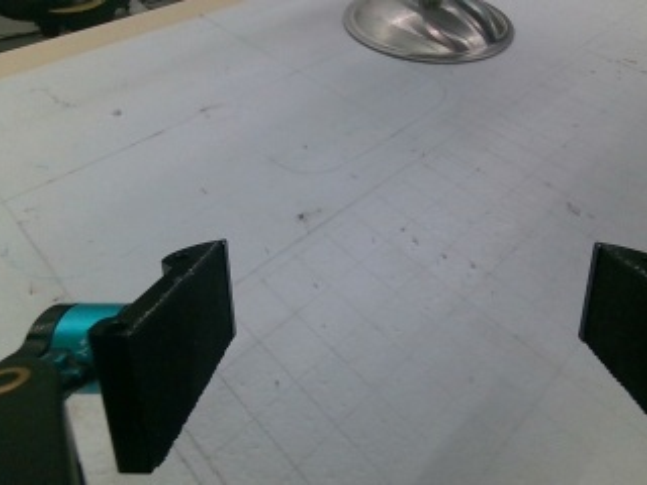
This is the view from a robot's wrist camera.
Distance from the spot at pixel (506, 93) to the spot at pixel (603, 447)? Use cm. The distance is about 23.9cm.
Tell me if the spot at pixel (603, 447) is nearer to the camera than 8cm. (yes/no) no
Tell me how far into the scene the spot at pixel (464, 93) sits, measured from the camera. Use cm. Somewhere near 30.3cm.
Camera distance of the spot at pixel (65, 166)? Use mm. 261mm or so.
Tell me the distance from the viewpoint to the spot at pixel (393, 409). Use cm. Looks like 16.4cm.
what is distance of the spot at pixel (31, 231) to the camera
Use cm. That's 23.0cm.
